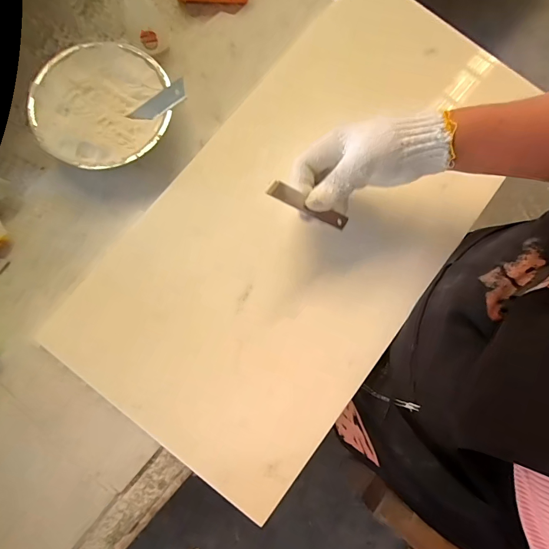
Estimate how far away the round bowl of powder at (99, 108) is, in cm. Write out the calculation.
Endpoints: (27, 112), (172, 112)
True span ≈ 16.3 cm
Span in pixels = 172 - 27 = 145 px
Focal length ≈ 360 px
Depth = focal length * true span / span in pixels = 360 * 16.3 / 145 = 40.5 cm
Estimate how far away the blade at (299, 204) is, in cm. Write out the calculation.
Endpoints: (270, 185), (346, 224)
True span ≈ 8.1 cm
Span in pixels = sqrt((346 - 270)^2 + (224 - 185)^2) = 85 px
Depth = focal length * true span / span in pixels = 360 * 8.1 / 85 = 34.3 cm
